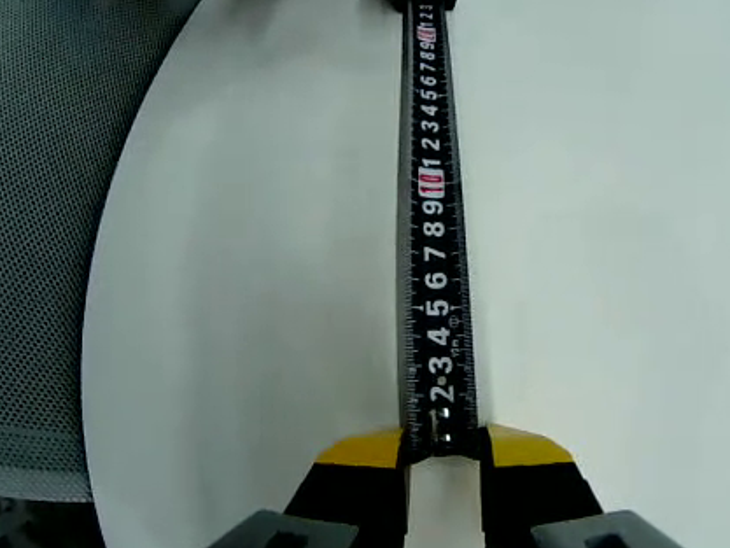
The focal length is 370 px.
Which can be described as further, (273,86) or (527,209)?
(273,86)

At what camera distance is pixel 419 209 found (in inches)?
5.33

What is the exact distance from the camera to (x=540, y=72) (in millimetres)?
162

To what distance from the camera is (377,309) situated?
0.478 ft

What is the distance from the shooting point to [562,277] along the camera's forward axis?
0.438ft

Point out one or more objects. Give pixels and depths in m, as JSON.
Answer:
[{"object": "thin dark metal blade", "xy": [431, 228], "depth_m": 0.133}]

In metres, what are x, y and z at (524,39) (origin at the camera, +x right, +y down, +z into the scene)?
(0.088, -0.138, 0.171)

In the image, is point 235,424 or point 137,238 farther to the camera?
point 137,238

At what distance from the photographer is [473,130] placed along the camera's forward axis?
15.9 cm

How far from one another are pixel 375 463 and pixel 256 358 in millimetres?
80

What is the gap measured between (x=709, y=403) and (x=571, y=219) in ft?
0.36

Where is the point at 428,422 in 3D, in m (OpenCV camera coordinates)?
(0.019, 0.050, 0.115)

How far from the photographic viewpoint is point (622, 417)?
11.3 cm

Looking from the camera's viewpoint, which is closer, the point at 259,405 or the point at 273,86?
the point at 259,405

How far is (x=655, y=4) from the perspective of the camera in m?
0.17

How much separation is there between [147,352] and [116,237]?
0.08 meters

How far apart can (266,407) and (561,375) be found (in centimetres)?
11.8

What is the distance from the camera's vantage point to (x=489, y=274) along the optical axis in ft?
0.46
